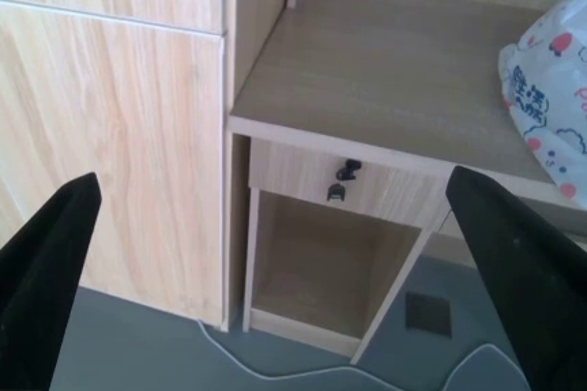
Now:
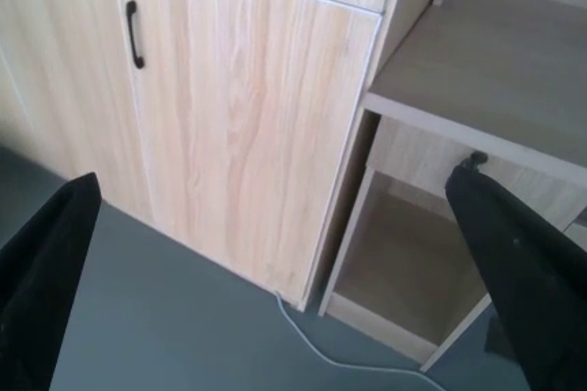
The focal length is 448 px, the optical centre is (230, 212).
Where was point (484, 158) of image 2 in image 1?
[358, 165]
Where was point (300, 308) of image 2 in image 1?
[223, 329]
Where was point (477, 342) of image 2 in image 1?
[396, 325]
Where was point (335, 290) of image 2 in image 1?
[253, 306]
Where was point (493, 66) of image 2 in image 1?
[352, 65]
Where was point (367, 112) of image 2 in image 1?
[235, 135]
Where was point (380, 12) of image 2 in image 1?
[221, 34]
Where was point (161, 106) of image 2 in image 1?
[22, 157]
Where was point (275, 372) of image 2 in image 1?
out of view
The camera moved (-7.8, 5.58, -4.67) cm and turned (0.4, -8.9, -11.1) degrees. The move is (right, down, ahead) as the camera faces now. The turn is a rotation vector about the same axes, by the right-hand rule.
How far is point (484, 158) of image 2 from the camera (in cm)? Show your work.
In image 1: (358, 165)
Lens distortion: small
Corrected for the turn = (358, 165) rotated by (-0.4, 8.9, 11.1) degrees = (444, 199)
Shift in y = 199 − 158 = 41 px
Pixels from centre = 199 − 212 = -13 px
Depth = (focal length × move down − pixels from centre × move ahead) / shift = (448 × 5.58 − (-13) × (-4.67)) / 41 = (2499.84 − 60.71) / 41 = 2439.13 / 41 = 59.5 cm
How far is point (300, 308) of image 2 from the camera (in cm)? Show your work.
In image 1: (223, 329)
Lens distortion: small
Corrected for the turn = (223, 329) rotated by (-0.4, 8.9, 11.1) degrees = (270, 336)
Shift in x = 270 − 300 = -30 px
Pixels from centre = 270 − 230 = 40 px
Depth = (focal length × move right − pixels from centre × move ahead) / shift = (448 × (-7.8) − 40 × (-4.67)) / (-30) = (-3494.4 − (-186.8)) / (-30) = -3307.6 / (-30) = 110.3 cm
